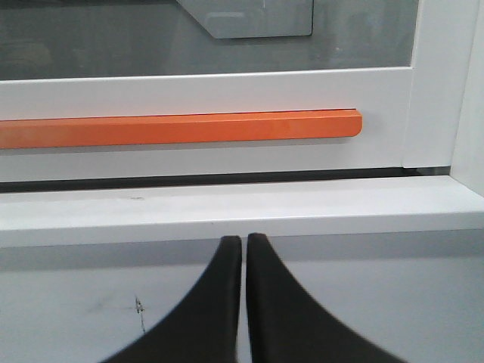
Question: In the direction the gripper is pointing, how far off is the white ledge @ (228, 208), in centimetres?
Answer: Looks like 22.2cm.

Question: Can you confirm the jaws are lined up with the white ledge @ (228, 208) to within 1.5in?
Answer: no

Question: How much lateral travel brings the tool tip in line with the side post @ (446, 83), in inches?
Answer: Something like 7.9in right.

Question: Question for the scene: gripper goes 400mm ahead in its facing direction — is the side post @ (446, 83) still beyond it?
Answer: no

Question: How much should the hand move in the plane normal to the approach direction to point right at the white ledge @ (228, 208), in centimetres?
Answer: Move 1.2cm left and 9.4cm down.

